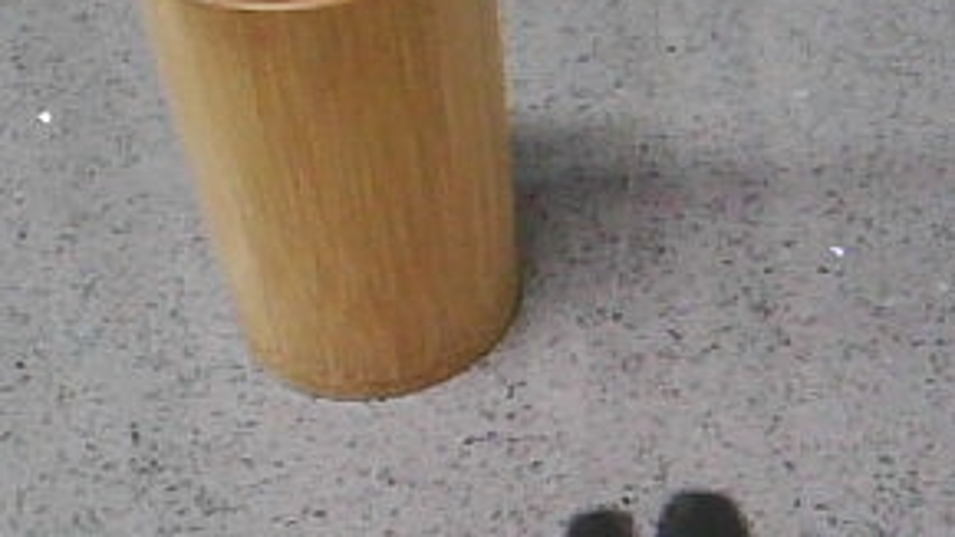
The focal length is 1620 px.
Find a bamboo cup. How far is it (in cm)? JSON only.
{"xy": [334, 80], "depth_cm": 35.3}
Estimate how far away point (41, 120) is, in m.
0.52
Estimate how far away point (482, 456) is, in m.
0.41
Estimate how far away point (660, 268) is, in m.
0.47
